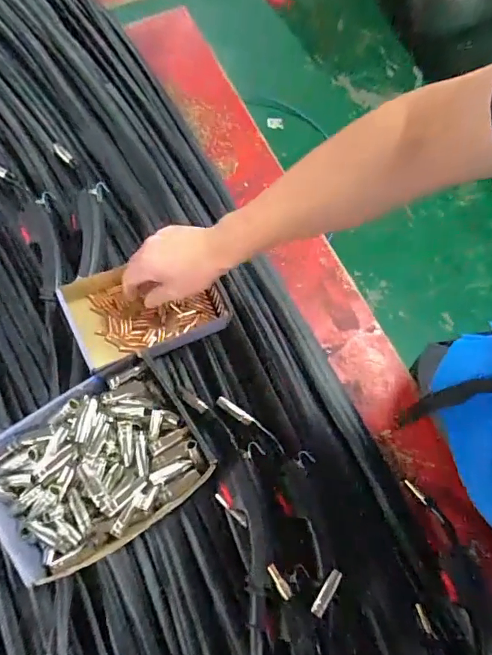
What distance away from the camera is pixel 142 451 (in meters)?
0.575

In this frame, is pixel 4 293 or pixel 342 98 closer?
pixel 4 293

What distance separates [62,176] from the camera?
731 mm

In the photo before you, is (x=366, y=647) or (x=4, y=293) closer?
(x=366, y=647)

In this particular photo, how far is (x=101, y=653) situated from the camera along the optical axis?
58.9 centimetres

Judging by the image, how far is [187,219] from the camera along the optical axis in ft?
2.515

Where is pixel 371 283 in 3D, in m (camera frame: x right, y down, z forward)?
(0.416, -0.145, 1.554)

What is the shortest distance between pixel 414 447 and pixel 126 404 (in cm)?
41.9

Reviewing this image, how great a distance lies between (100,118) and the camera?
0.793 m

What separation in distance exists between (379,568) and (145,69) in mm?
922

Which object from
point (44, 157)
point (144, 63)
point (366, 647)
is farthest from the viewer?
point (144, 63)

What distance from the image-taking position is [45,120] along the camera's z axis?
77.8 cm

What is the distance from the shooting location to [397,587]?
0.614m

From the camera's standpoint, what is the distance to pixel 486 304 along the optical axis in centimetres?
154.0

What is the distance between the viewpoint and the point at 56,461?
56.2cm

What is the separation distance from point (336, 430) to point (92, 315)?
0.382 meters

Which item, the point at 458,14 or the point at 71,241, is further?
the point at 458,14

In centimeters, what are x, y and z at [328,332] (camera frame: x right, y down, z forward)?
(13.0, 0.7, 74.2)

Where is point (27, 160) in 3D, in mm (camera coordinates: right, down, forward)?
(-345, -263, 739)

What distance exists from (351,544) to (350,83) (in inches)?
69.36

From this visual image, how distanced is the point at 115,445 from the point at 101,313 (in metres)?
0.185

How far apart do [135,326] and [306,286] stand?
279 mm

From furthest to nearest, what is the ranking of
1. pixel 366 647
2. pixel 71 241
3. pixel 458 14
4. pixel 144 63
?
pixel 458 14, pixel 144 63, pixel 71 241, pixel 366 647
